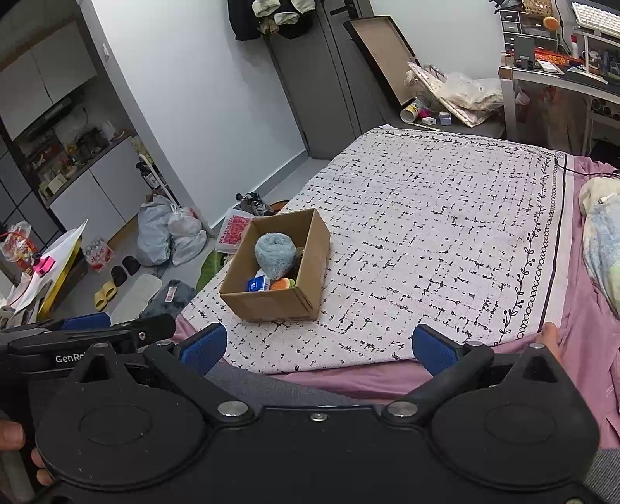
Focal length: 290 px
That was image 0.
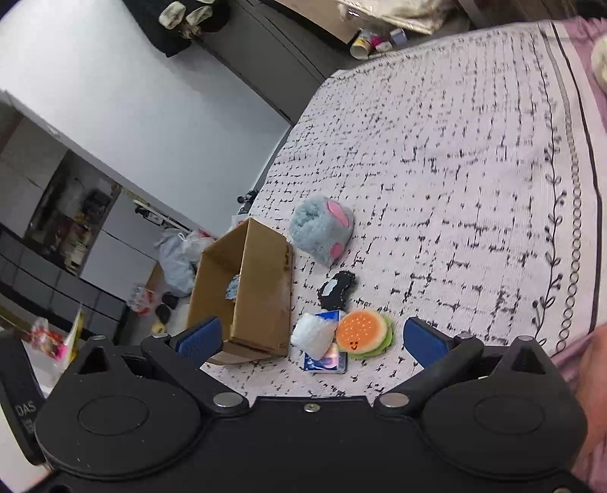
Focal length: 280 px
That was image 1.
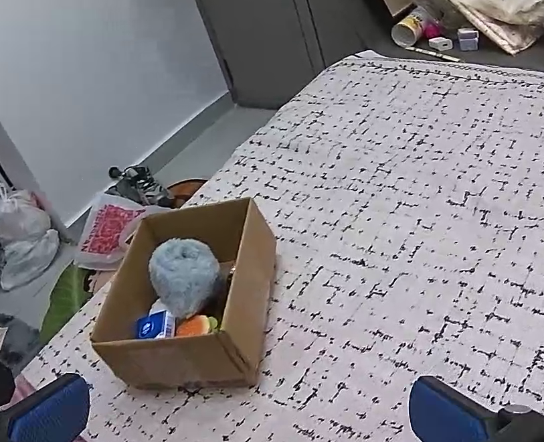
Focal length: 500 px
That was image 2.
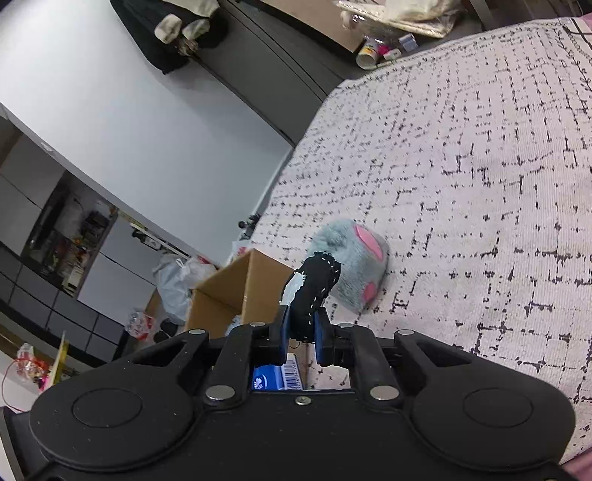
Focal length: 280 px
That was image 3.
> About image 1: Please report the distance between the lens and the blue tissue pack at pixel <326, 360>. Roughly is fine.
290 mm
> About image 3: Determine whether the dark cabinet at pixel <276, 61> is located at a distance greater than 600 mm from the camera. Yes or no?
Yes
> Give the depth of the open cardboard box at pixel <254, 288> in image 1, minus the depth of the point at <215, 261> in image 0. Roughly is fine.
-1070 mm
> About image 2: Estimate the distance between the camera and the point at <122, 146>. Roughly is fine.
1674 mm
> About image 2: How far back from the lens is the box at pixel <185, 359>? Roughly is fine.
448 mm
